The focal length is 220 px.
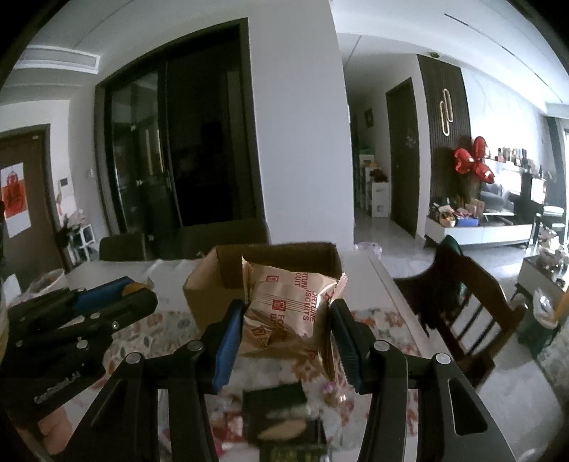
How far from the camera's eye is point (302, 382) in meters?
0.288

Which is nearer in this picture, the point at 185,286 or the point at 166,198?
the point at 185,286

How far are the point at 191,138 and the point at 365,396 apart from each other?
69.58 inches

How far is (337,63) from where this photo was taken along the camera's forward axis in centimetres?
103.6

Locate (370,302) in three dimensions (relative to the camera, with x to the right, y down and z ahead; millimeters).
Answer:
(183, 129, 452)

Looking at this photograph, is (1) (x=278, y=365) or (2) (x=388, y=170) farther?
(2) (x=388, y=170)

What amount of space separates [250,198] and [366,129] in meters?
3.521

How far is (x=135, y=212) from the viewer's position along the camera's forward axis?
1.635 metres

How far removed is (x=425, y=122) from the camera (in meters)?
1.801

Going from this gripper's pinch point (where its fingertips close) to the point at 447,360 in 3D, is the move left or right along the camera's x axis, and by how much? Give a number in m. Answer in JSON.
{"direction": "right", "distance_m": 0.062}

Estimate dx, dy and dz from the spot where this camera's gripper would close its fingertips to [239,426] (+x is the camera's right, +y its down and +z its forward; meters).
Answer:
(-0.064, 0.199, 0.076)

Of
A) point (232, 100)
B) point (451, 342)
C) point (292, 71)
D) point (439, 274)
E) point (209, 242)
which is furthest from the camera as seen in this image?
point (232, 100)

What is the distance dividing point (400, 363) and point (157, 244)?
6.836 feet

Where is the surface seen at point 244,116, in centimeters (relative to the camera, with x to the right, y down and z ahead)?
(-28.7, -85.1, 125.6)

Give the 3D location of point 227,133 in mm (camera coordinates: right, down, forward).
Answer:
(-449, -821, 1421)

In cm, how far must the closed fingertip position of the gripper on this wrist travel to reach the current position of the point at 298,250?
27.6

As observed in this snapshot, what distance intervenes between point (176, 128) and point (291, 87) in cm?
92.2

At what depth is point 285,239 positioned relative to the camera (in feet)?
5.027

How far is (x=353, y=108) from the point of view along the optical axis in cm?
378.5

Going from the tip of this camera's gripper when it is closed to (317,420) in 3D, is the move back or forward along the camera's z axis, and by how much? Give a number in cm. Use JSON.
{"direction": "forward", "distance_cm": 8.1}

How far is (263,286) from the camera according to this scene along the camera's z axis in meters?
0.118

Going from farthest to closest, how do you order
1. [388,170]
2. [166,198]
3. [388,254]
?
[388,170]
[388,254]
[166,198]

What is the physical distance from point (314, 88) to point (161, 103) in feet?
3.886

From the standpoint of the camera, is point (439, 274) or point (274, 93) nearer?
point (439, 274)

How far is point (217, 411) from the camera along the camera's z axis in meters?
0.233

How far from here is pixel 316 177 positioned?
135.7cm

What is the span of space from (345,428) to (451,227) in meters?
2.214
